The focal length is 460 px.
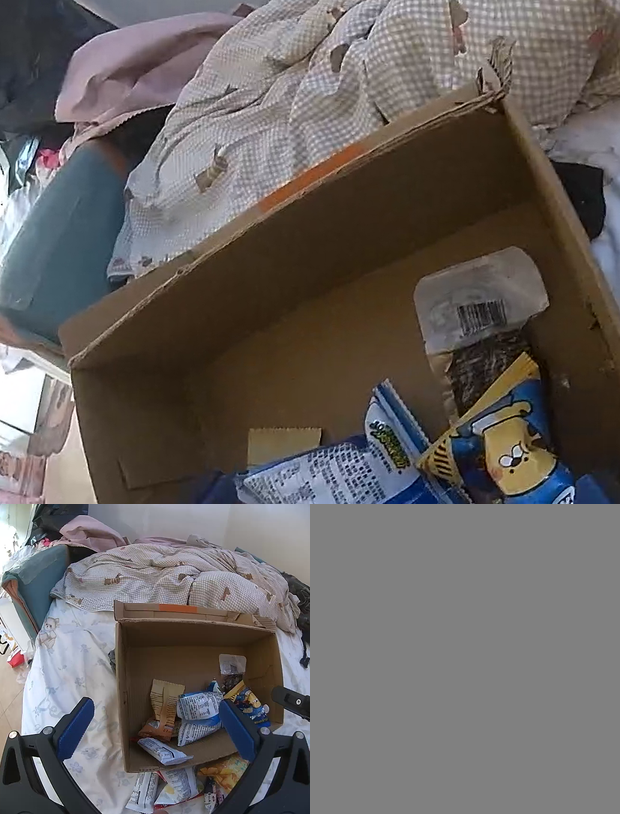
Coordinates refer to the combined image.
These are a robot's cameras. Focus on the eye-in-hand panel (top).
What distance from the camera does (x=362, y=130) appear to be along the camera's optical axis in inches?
17.69

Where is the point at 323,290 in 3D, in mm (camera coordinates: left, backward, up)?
(-8, -275, -22)

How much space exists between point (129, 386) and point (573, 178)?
329mm

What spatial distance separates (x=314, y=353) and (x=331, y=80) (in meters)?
0.314

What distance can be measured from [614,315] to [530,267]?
3.99 inches

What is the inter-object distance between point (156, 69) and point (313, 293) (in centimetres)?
88.2

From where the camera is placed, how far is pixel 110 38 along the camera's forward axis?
0.893 metres

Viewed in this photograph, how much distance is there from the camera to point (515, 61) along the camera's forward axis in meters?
0.296

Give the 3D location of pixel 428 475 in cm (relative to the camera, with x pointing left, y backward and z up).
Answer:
(-5.6, -20.2, -10.8)

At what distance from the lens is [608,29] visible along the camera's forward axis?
253mm

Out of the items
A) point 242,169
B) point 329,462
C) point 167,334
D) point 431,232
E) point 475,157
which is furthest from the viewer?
point 242,169

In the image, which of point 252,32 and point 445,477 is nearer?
point 445,477

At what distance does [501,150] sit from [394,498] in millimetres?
164

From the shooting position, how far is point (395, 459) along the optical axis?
198mm

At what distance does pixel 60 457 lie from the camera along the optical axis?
6.023 ft

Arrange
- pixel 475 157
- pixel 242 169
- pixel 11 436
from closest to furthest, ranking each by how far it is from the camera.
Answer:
pixel 475 157 → pixel 242 169 → pixel 11 436

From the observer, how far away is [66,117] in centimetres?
86.7

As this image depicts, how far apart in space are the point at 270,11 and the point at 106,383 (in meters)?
0.547

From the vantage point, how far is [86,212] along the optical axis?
2.425ft

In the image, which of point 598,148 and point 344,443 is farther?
point 598,148

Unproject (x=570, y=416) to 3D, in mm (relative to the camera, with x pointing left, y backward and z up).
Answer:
(-125, -187, -77)

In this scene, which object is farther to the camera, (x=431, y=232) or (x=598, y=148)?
(x=598, y=148)

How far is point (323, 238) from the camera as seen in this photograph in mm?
218
